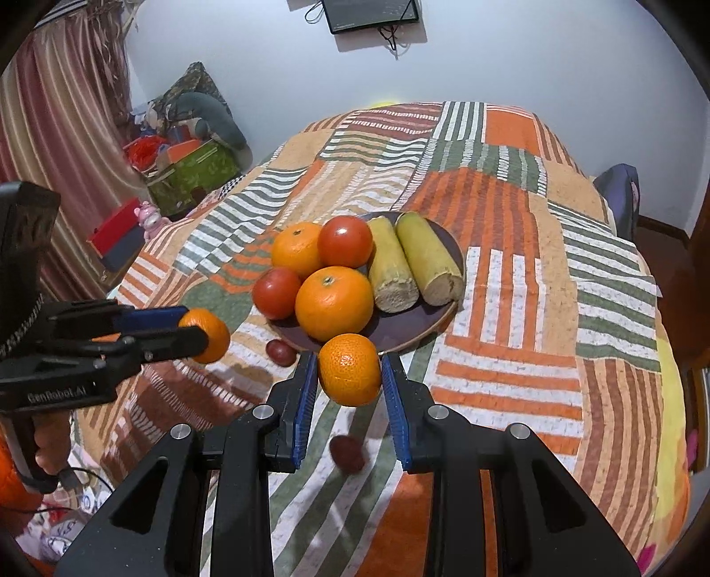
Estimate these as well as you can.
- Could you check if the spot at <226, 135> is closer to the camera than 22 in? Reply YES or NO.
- NO
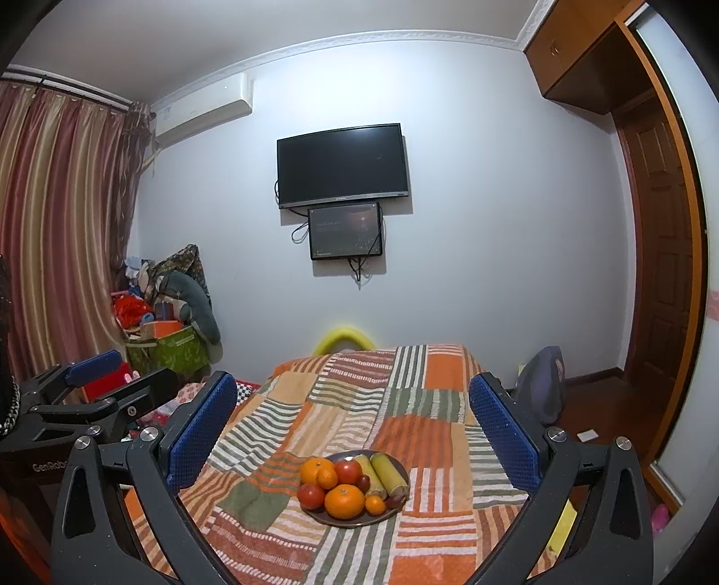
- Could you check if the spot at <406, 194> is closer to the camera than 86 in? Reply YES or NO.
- YES
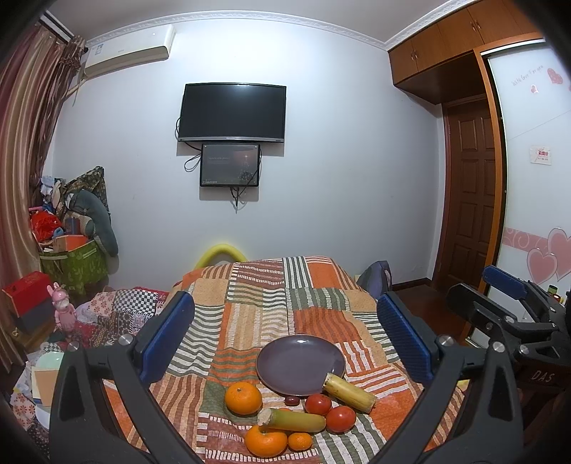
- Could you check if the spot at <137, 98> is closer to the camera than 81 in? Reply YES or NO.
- YES
